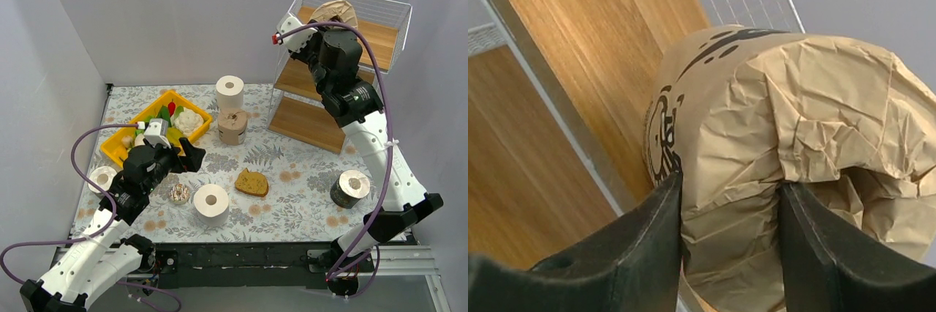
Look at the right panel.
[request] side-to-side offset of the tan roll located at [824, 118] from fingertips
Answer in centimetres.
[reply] Right 2.7 cm
